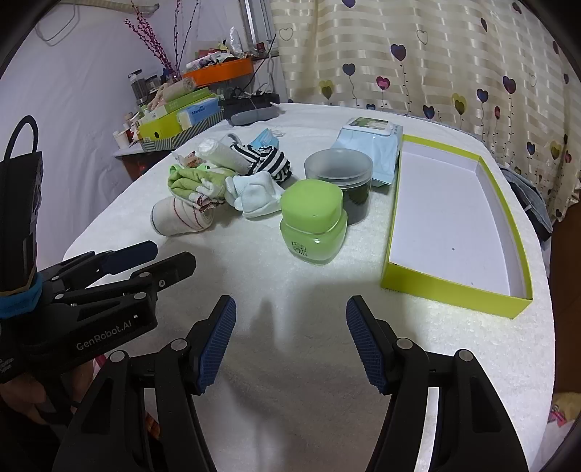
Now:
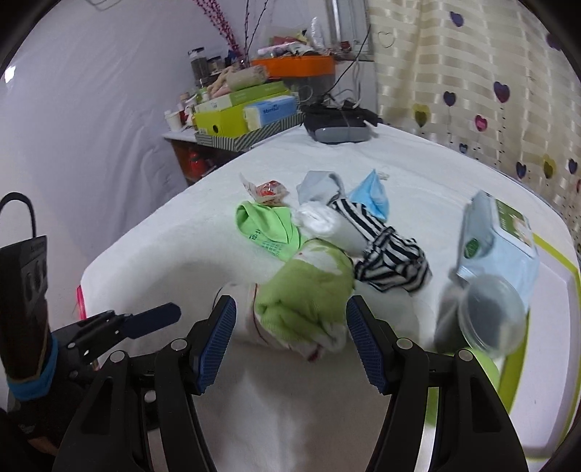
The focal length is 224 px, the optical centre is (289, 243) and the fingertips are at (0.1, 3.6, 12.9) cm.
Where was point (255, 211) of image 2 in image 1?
[181, 170]
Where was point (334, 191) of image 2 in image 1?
[231, 143]
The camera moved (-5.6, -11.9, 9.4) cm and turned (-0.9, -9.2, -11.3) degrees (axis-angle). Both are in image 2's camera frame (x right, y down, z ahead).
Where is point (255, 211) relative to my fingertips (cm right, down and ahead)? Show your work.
Match in image 1: (181, 170)
Lens distortion: too large to triangulate
Depth by eye ≈ 25.2 cm
Right of the camera = (x - centre x) · depth / focal length = (255 - 289) · 25.2 / 224 = -3.8 cm
Down from the camera = (y - centre y) · depth / focal length = (211 - 243) · 25.2 / 224 = -3.6 cm
From the fingertips = (right, down, depth) - fingertips = (-3.8, -3.6, 25.2) - (0.1, 3.6, 12.9) = (-3.9, -7.2, 12.3) cm
Between the fingers? no
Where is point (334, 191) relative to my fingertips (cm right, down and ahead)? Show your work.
Match in image 1: (231, 143)
Lens distortion: too large to triangulate
Depth by eye ≈ 24.2 cm
Right of the camera ≈ 5.1 cm
Down from the camera ≈ -5.8 cm
From the fingertips = (right, down, depth) - fingertips = (5.1, -5.8, 24.2) - (0.1, 3.6, 12.9) = (5.0, -9.4, 11.3) cm
Between the fingers? no
